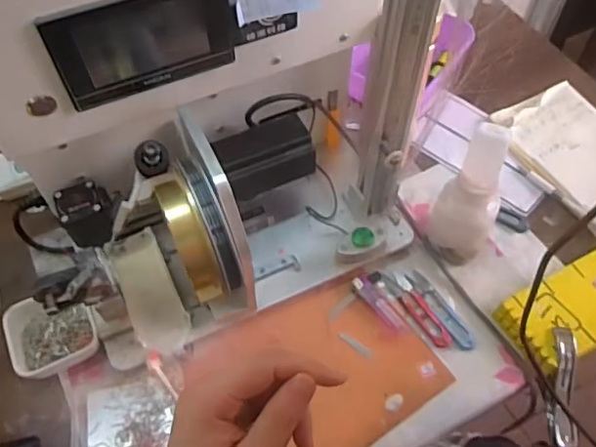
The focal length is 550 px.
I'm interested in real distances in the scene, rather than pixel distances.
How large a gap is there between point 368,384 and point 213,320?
16.8 cm

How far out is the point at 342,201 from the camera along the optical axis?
0.64 meters

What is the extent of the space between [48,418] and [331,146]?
431mm

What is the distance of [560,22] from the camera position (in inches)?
46.94

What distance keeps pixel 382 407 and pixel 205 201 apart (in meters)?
0.27

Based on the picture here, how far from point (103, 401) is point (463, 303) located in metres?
0.38

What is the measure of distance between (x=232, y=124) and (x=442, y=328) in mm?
312

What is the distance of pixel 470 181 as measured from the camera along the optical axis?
0.53 metres

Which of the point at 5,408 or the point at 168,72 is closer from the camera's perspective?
the point at 168,72

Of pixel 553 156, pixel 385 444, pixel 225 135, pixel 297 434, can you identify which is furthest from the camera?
pixel 553 156

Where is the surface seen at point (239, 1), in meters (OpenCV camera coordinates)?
(-0.045, -0.172, 0.422)

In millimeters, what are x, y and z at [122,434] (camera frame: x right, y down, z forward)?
(-164, 198, 512)

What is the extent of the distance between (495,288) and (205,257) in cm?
33.7

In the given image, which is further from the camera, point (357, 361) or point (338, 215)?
point (338, 215)

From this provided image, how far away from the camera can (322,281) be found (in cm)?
59.3

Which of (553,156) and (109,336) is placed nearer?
(109,336)

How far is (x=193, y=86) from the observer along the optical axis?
51.9 cm

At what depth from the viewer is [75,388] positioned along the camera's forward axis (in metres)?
0.54

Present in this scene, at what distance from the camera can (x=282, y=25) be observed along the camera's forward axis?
470 mm

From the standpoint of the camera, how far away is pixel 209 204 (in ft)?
1.38

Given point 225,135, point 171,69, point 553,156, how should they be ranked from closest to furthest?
point 171,69 < point 225,135 < point 553,156

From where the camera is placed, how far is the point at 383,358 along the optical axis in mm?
558

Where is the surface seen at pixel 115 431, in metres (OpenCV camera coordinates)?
(-0.170, 0.195, 0.511)
